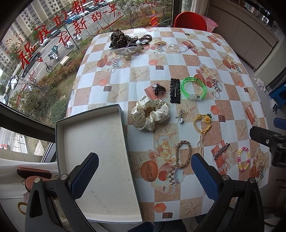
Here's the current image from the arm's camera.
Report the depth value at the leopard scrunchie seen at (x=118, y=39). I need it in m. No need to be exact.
About 0.35 meters
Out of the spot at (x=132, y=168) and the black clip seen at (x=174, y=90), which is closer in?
The spot at (x=132, y=168)
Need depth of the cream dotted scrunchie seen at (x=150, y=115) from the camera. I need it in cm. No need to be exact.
About 27 centimeters
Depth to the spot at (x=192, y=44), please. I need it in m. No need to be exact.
About 0.36 meters
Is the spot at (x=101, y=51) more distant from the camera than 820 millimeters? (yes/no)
No
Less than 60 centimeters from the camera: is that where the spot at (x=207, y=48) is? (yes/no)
Yes
